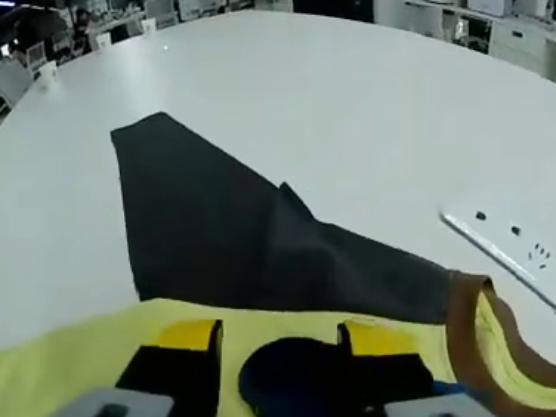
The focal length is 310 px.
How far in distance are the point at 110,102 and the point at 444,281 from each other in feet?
1.93

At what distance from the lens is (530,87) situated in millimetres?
434

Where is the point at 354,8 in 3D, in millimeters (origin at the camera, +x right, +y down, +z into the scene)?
(608, -1550, 2016)

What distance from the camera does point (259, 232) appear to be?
231mm

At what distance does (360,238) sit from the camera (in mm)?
219

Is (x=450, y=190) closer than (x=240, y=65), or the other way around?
(x=450, y=190)

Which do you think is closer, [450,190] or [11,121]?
[450,190]

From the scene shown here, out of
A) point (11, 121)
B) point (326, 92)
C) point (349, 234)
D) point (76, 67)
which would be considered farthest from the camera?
point (76, 67)

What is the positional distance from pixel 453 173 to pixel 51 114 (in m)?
0.73

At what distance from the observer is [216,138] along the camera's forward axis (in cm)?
35.0

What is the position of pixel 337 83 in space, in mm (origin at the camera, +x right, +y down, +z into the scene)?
(96, -195, 456)

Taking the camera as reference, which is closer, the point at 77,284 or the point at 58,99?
the point at 77,284

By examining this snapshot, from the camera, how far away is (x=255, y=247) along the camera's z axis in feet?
0.72

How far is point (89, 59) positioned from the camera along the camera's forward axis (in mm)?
977

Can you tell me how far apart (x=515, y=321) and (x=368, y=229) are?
0.13 m

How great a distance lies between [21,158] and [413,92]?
64.0cm

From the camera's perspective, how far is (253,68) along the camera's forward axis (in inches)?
21.51

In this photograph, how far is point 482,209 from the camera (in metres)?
0.23

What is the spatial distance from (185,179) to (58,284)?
0.16m

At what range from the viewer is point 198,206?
26.0 centimetres

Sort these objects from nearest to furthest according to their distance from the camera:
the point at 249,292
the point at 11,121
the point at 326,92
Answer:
1. the point at 249,292
2. the point at 326,92
3. the point at 11,121

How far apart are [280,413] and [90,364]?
11.9cm

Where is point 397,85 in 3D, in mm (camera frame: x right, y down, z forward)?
(190, -191, 439)
